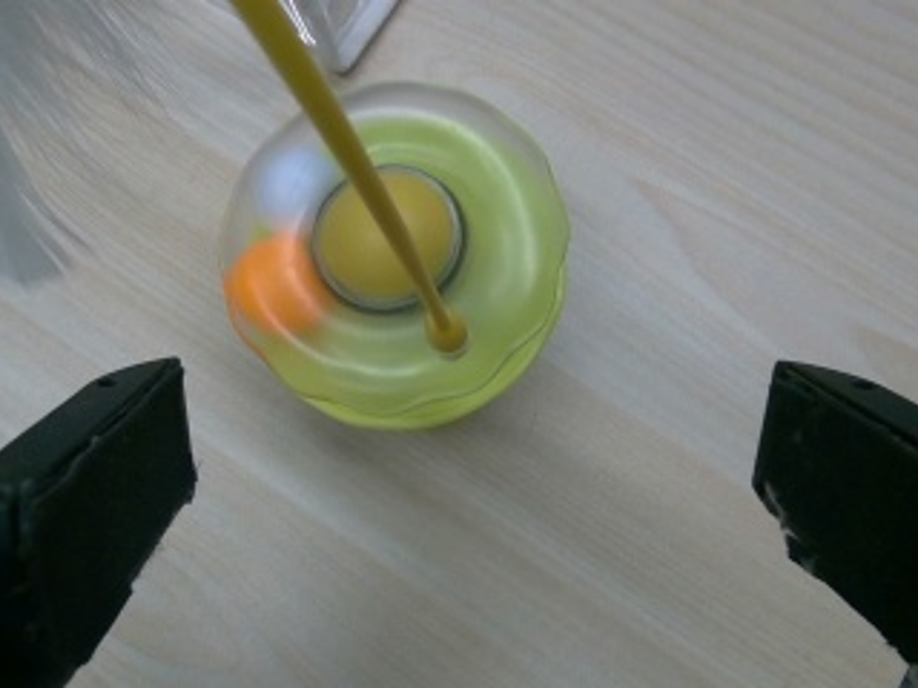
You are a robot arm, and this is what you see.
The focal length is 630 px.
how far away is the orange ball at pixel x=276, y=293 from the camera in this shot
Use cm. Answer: 15.1
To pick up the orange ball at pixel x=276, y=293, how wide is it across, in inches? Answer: 1.0
